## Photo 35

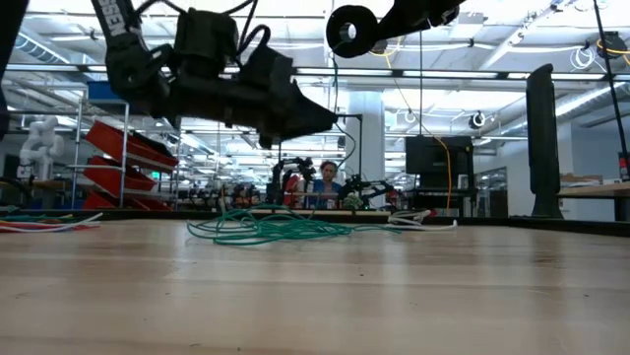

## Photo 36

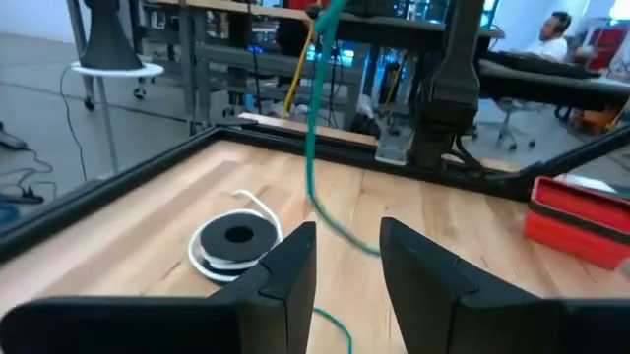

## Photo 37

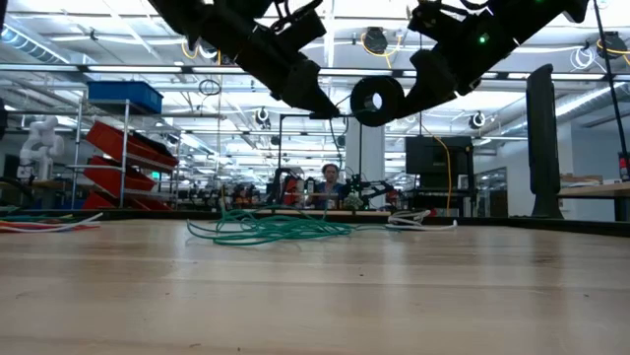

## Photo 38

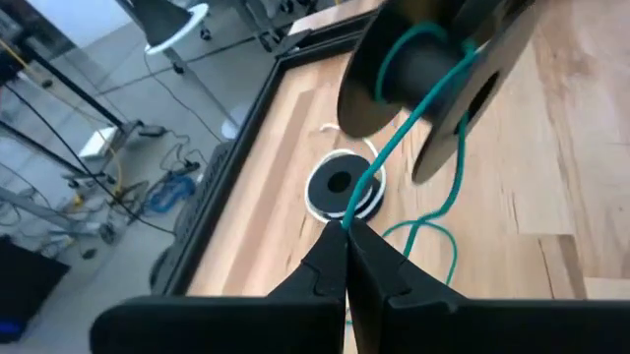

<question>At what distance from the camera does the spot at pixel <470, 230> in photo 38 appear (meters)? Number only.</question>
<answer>0.26</answer>
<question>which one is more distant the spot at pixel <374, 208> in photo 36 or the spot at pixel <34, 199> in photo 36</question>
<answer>spot at pixel <34, 199> in photo 36</answer>
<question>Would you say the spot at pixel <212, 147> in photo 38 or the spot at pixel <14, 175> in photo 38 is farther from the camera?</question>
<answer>spot at pixel <14, 175> in photo 38</answer>
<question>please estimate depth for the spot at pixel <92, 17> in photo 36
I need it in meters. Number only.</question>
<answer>1.41</answer>
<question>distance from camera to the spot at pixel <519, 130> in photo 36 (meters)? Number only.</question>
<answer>3.90</answer>
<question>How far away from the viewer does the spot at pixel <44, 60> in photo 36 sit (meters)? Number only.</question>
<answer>3.78</answer>
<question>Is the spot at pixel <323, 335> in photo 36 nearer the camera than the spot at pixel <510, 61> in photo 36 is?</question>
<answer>yes</answer>
